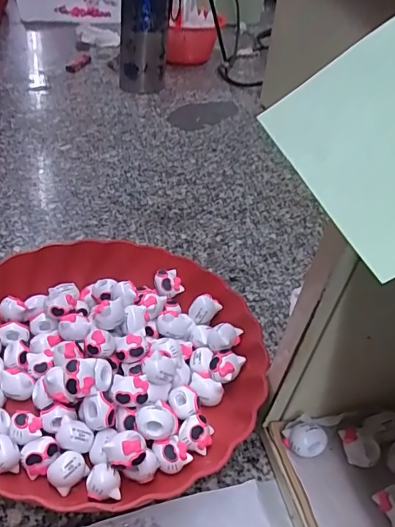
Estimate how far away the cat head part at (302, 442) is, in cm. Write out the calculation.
Edges: (283, 440), (328, 440)
Real size ≈ 3.0 cm
Apparent size = 328 - 283 = 45 px
Focal length ≈ 470 px
Depth = focal length * real size / apparent size = 470 * 3.0 / 45 = 31.3 cm
